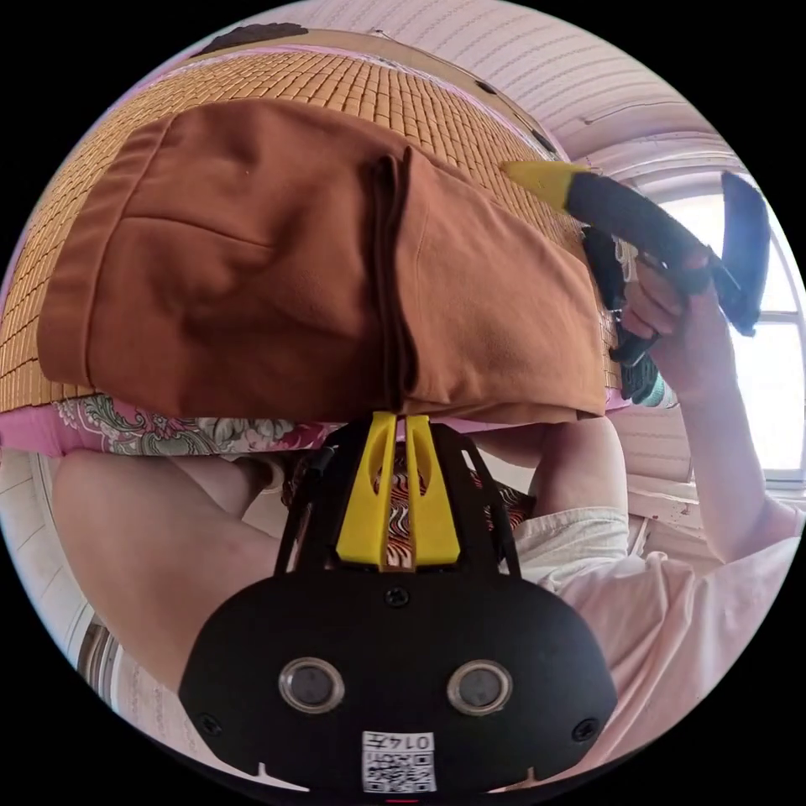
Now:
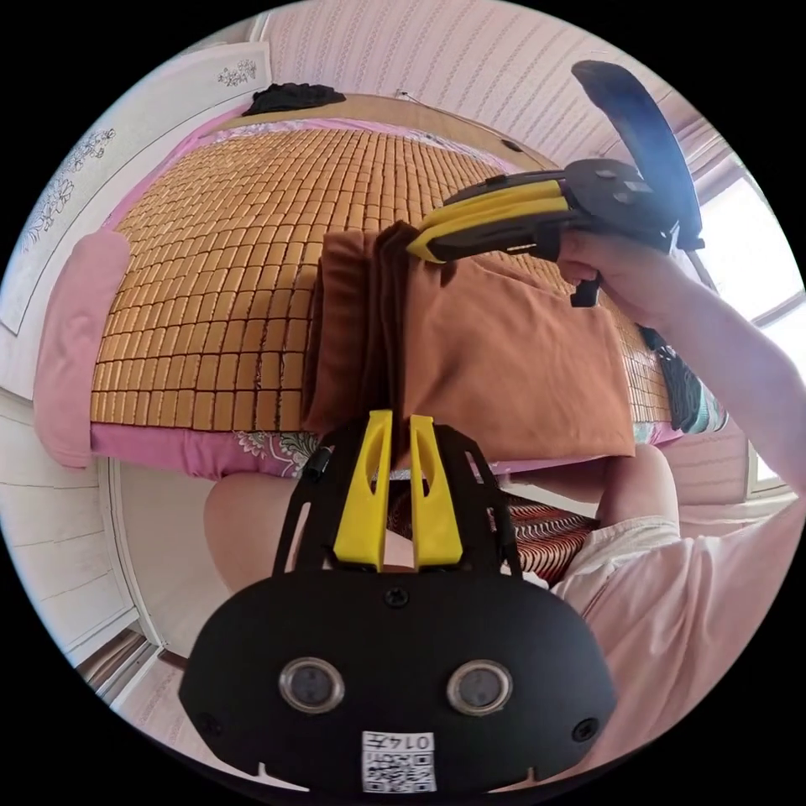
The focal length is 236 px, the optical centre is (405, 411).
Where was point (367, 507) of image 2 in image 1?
moved
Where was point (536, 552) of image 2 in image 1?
hidden
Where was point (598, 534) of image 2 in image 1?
[534, 524]
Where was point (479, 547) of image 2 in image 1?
on the gripper
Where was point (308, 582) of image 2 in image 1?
on the gripper
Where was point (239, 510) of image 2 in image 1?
[70, 497]
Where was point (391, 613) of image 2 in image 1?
on the gripper
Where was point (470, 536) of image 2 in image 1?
on the gripper
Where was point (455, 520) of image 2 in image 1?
on the gripper
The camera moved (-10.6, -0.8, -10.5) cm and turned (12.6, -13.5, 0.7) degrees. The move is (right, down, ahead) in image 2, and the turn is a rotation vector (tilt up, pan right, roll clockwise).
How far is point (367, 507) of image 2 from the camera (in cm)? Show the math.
Match in image 1: it moved, so can't triangulate
Depth: about 7.3 cm
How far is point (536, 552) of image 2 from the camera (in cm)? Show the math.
Match in image 1: hidden, so can't triangulate
Depth: about 29.8 cm
